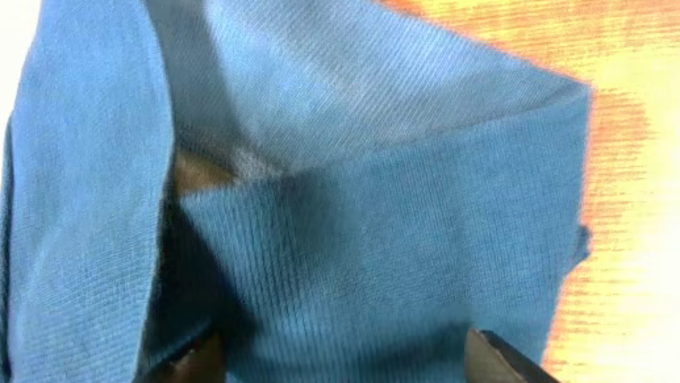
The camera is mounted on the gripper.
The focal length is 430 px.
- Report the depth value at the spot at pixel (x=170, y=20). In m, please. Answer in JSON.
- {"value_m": 0.142}
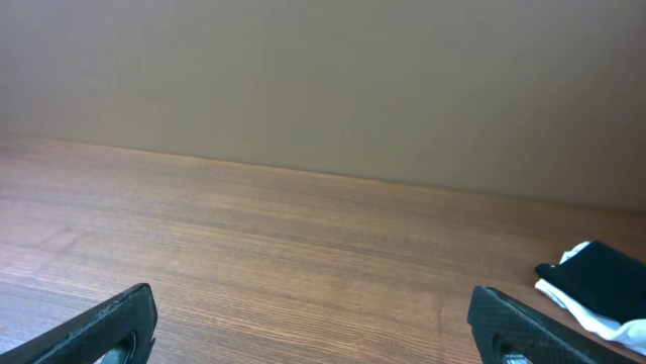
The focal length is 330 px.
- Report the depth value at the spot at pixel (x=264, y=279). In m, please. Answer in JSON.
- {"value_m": 0.371}
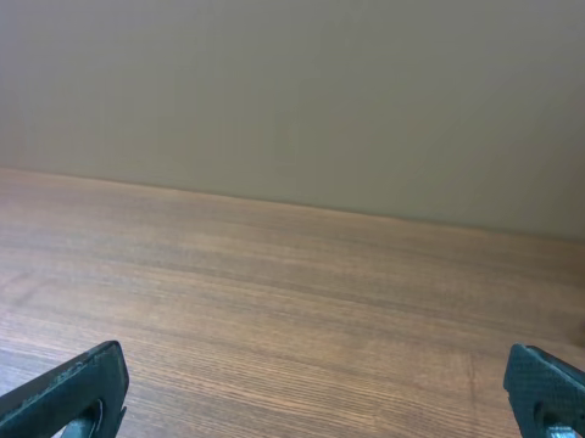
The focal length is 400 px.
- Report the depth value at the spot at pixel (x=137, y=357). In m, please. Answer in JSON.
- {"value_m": 0.351}
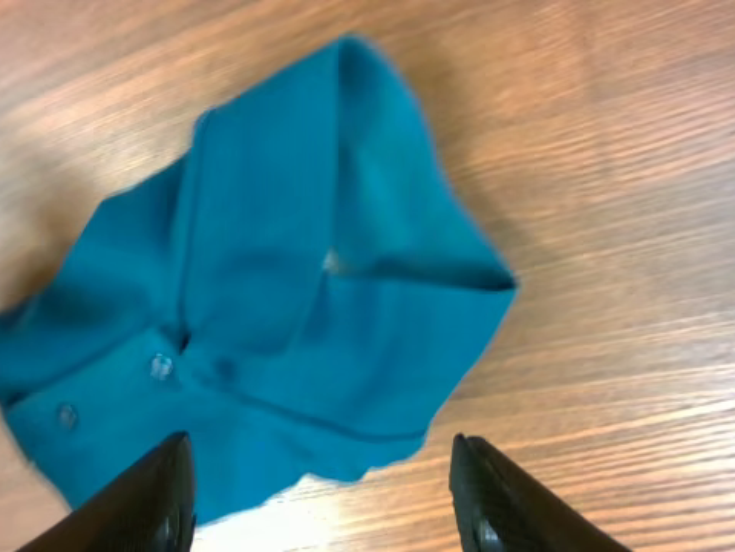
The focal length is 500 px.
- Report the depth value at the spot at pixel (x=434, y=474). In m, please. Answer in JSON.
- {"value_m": 0.290}
